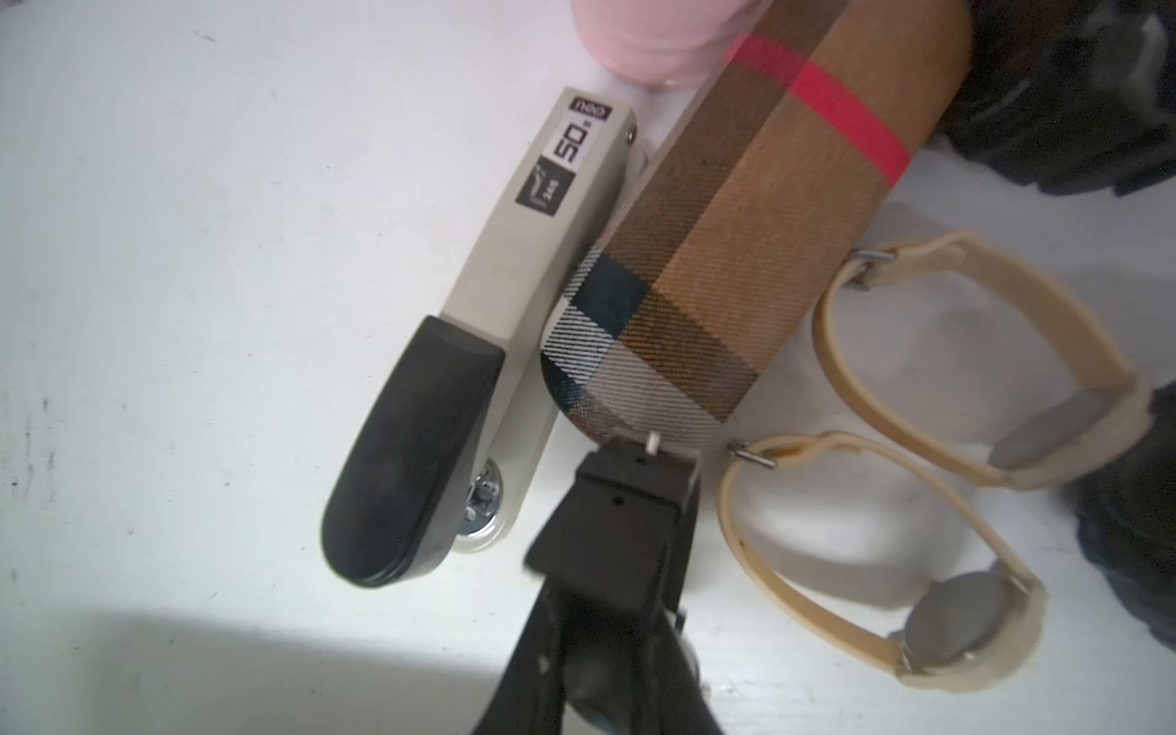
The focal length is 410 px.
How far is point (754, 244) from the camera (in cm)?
11.1
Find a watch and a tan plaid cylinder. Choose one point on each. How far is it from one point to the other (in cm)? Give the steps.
Watch: pixel (1055, 440), depth ≈ 9.8 cm
Tan plaid cylinder: pixel (704, 274), depth ≈ 11.2 cm
Offset in the image plane ≈ 8.9 cm
Depth offset = 11.2 − 9.8 = 1.4 cm
Distance = √(offset in the image plane² + depth offset²) = √(8.9² + 1.4²) = 9.0 cm
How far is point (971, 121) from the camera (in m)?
0.115
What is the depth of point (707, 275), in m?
0.112
